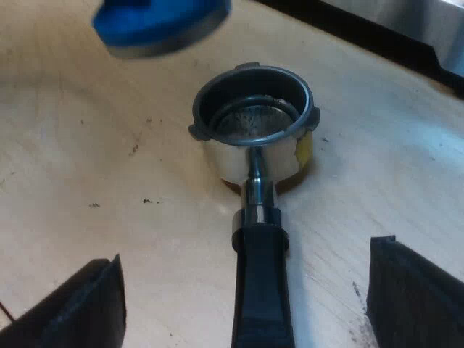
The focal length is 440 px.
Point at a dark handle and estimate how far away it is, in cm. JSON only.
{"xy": [262, 319], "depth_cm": 16.9}
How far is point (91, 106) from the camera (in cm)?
27.7
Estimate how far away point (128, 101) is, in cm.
27.8
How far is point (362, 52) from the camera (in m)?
0.294
